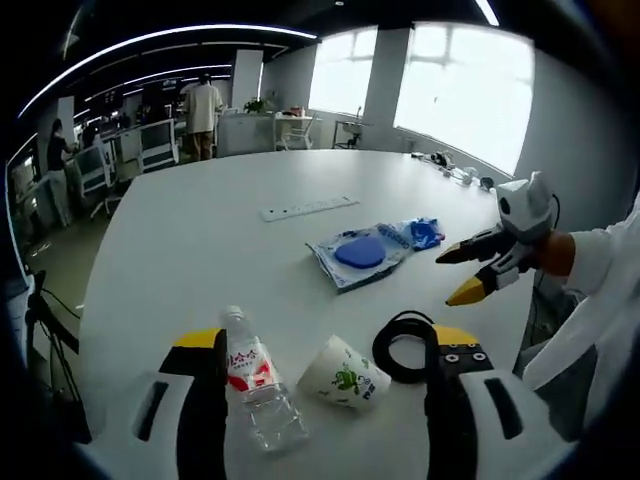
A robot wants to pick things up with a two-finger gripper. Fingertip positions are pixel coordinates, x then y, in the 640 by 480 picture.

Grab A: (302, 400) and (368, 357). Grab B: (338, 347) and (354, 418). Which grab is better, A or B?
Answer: A

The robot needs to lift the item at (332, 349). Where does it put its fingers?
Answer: [[318, 409], [365, 353]]

